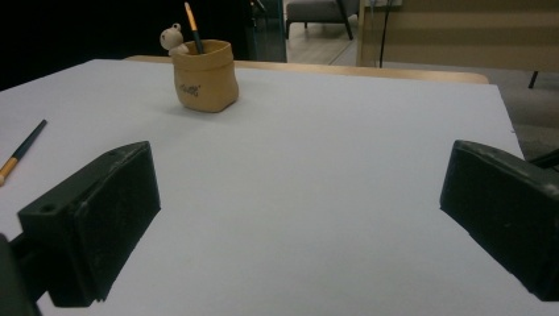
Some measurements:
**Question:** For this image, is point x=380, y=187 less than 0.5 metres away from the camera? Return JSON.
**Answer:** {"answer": true}

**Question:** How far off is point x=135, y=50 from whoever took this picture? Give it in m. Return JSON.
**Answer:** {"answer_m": 1.475}

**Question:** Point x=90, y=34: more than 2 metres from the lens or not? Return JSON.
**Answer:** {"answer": false}

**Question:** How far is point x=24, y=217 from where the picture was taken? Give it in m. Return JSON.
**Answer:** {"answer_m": 0.054}

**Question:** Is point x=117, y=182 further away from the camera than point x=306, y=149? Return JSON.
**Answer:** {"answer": false}

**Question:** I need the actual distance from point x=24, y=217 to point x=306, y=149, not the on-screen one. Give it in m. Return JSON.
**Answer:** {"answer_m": 0.252}

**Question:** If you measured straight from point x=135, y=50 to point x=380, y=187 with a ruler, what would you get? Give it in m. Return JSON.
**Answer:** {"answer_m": 1.600}

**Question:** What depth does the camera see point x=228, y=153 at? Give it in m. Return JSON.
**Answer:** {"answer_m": 0.301}

